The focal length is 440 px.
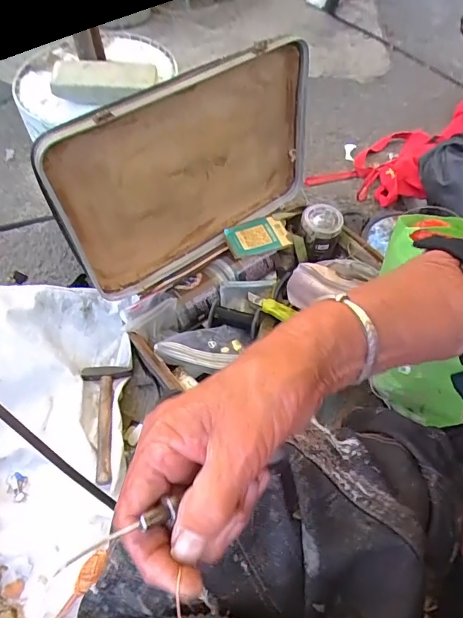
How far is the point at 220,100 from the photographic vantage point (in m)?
0.853

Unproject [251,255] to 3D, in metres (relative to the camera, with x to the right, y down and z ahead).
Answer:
(0.040, -0.110, 0.901)

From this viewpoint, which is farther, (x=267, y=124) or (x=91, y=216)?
(x=267, y=124)

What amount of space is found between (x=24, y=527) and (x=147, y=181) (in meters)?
0.623

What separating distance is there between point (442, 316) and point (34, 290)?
0.844 m

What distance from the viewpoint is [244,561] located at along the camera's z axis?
0.275 metres

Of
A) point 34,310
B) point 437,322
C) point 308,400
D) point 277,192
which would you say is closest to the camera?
point 308,400

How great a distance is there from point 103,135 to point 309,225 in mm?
419

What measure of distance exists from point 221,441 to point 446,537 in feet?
0.639

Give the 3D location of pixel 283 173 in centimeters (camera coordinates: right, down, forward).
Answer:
(11.6, -30.1, 97.5)

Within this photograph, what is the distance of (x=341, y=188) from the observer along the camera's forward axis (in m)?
1.091

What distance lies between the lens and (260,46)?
0.795m

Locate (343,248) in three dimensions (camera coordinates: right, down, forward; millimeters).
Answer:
(237, -128, 931)

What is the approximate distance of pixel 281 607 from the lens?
0.271 metres

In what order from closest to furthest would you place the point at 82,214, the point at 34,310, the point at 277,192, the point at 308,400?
the point at 308,400 < the point at 82,214 < the point at 34,310 < the point at 277,192

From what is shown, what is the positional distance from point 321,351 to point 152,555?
12.6cm

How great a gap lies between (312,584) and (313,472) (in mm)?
67

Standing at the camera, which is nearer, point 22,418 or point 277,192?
point 22,418

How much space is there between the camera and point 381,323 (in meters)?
0.257

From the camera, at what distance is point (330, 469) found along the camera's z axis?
0.311 m

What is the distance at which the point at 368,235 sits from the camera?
956mm

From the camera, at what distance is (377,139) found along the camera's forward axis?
1.218m
